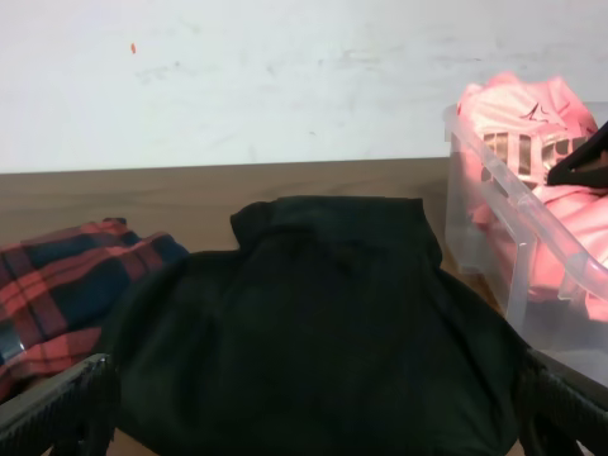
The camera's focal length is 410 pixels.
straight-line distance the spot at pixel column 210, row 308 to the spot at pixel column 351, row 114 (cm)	39.4
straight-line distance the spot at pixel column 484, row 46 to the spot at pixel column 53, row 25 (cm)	55.0
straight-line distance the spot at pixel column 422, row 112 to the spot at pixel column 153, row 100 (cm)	37.3
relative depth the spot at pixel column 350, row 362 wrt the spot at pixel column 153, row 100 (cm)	-29.7
